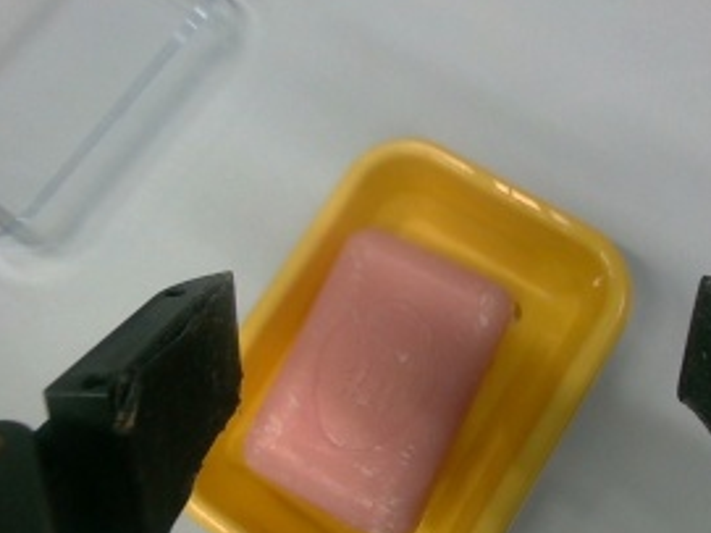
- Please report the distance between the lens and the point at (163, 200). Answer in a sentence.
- The camera is separated from the point at (163, 200) by 9.0 in.
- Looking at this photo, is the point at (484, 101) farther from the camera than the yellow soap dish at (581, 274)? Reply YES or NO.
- YES.
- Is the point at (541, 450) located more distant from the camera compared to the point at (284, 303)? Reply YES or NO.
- NO.
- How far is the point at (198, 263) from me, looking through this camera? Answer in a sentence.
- The camera sees the point at (198, 263) at a depth of 8.6 in.
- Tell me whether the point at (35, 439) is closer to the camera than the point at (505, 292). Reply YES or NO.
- YES.
